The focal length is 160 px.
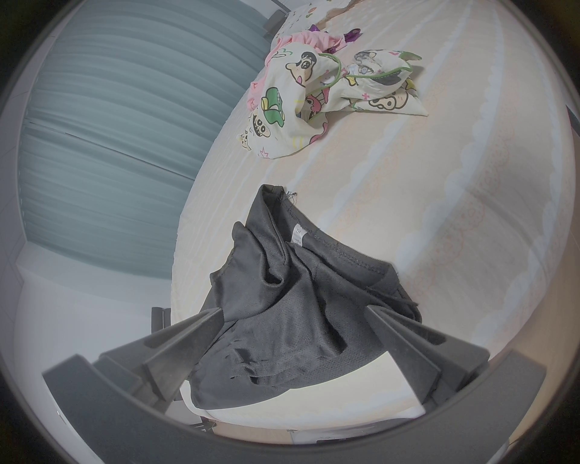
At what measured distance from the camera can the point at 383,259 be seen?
104 millimetres

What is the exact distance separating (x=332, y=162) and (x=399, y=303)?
0.150 m

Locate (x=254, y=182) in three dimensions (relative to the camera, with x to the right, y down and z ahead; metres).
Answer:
(-0.067, -0.095, 0.285)

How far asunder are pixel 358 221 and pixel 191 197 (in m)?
1.081

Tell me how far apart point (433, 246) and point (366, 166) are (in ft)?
0.299

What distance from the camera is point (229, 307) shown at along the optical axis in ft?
0.685

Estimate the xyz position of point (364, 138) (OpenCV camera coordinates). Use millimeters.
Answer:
(80, -99, 140)

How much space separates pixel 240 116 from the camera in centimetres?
61.1

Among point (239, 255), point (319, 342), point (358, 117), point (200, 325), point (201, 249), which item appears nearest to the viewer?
point (200, 325)

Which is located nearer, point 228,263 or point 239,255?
point 239,255

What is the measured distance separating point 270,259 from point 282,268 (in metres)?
0.024

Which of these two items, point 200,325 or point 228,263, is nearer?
point 200,325

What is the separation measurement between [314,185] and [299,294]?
11.7 cm

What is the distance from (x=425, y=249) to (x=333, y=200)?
0.305 ft

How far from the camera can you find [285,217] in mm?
186

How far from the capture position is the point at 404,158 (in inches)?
4.23

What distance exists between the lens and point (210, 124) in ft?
3.784

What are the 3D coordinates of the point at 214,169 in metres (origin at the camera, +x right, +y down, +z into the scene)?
(-0.323, -0.272, 0.611)

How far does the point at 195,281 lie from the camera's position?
15.74 inches

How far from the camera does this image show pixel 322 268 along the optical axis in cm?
12.7

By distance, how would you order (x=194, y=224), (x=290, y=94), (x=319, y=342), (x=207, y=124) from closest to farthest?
(x=319, y=342)
(x=290, y=94)
(x=194, y=224)
(x=207, y=124)

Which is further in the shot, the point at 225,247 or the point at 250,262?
the point at 225,247

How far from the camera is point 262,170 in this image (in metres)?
0.275
